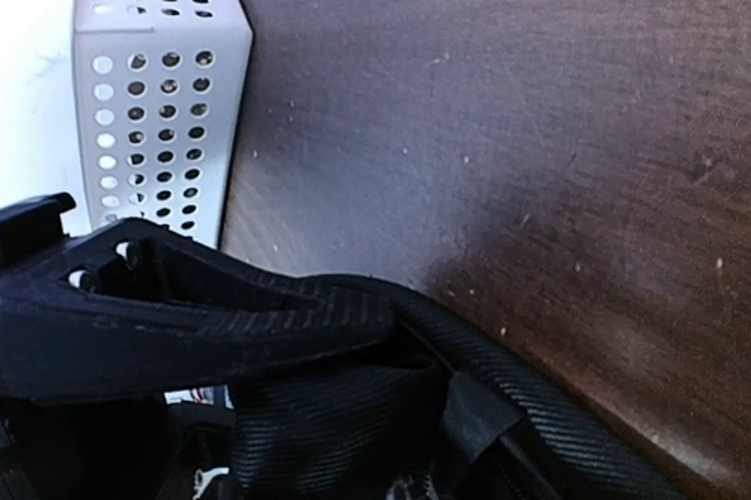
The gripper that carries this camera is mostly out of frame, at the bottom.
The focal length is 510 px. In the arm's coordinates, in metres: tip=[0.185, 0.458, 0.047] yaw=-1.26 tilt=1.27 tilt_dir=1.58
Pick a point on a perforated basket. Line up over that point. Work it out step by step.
Perforated basket: at (161, 30)
Going straight down, the gripper lands at: (312, 496)
Gap right in the picture ~ -0.141 m
Gap up in the picture ~ 0.124 m
Picture right, in the arm's axes = (cos(yaw), sin(yaw)) = (cos(-1.26), sin(-1.26)) = (0.306, -0.952)
Picture up, in the arm's axes = (-sin(yaw), cos(yaw)) = (0.952, 0.306)
Move = gap right * picture right + gap up * picture up = -0.141 * (0.306, -0.952) + 0.124 * (0.952, 0.306) = (0.075, 0.172) m
New position = tip + move = (0.185, 0.458) + (0.075, 0.172) = (0.260, 0.630) m
Distance to move = sqrt(0.075**2 + 0.172**2) = 0.188 m
Already lined up (within 0.02 m)? 0.188 >= 0.02, so no
